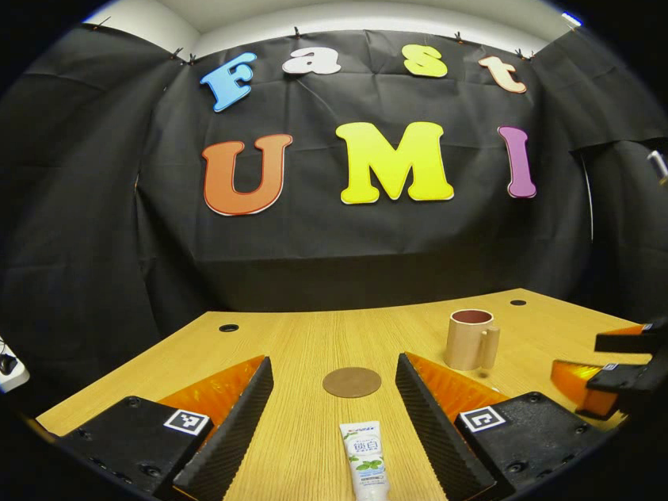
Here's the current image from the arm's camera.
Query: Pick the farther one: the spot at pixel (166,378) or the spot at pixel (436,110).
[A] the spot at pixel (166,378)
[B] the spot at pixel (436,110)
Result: [B] the spot at pixel (436,110)
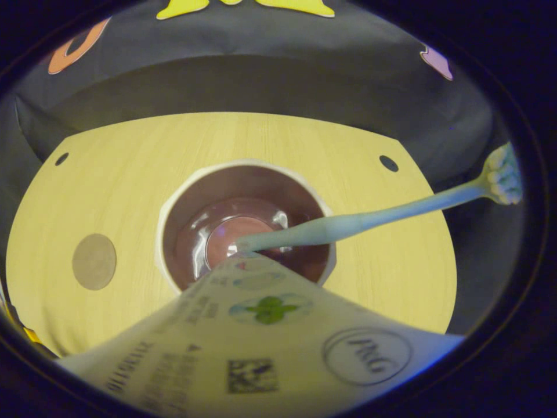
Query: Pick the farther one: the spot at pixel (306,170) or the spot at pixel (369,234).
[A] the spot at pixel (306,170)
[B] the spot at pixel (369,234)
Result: [A] the spot at pixel (306,170)
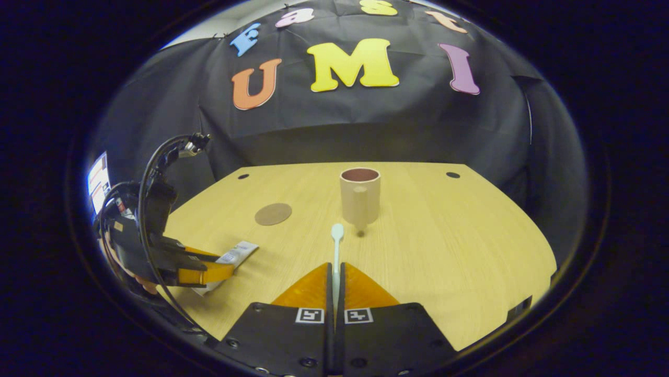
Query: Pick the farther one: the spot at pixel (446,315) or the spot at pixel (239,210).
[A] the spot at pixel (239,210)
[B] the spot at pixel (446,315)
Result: [A] the spot at pixel (239,210)
